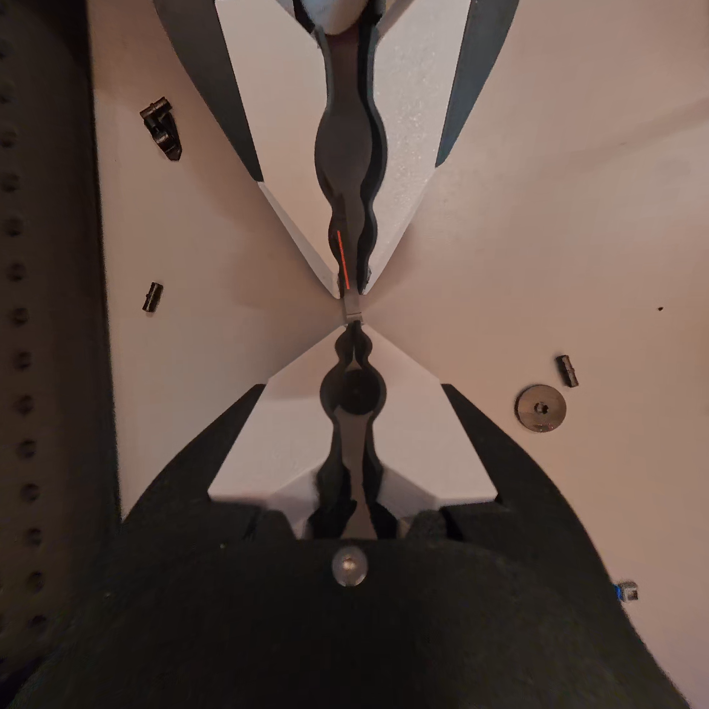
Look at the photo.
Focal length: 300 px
Between the small black pin at (152, 297) and the spot at (160, 489), the greater distance from the camera belongs to the small black pin at (152, 297).
Relative to the camera, the spot at (510, 89) sits at a depth of 15.6 centimetres.
The distance between the lens and the spot at (668, 385) is 15.2 centimetres.
Of the two, the spot at (99, 172) and the spot at (523, 455), the one nearest the camera is the spot at (523, 455).
